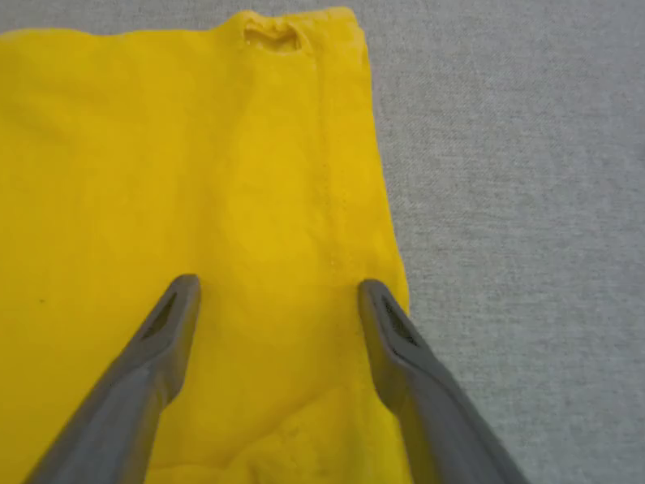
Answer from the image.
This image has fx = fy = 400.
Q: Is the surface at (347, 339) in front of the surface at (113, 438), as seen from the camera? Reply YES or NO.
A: NO
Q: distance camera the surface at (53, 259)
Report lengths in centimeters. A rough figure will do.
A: 10 cm
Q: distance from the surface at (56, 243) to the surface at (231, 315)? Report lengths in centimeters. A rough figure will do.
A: 6 cm
